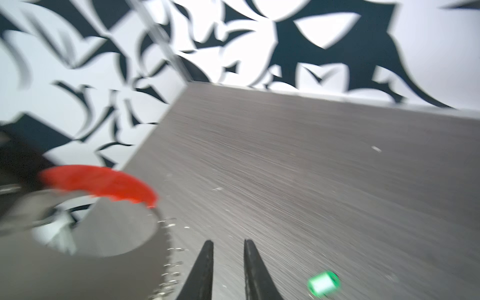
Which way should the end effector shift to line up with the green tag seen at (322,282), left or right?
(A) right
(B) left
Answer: A
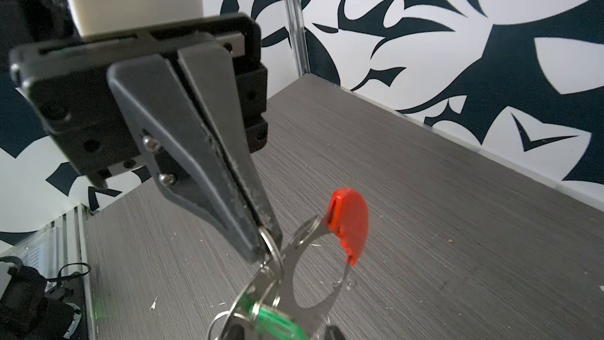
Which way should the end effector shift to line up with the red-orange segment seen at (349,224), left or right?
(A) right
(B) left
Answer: A
